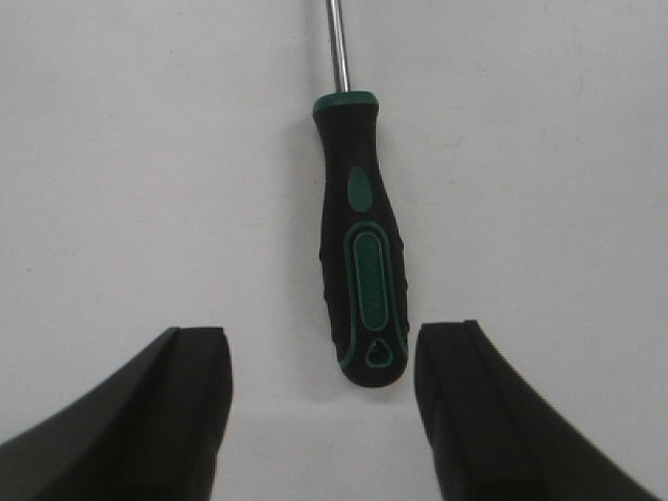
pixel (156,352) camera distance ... 3.8in
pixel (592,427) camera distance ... 9.0in
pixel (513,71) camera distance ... 8.8in
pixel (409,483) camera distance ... 8.8in
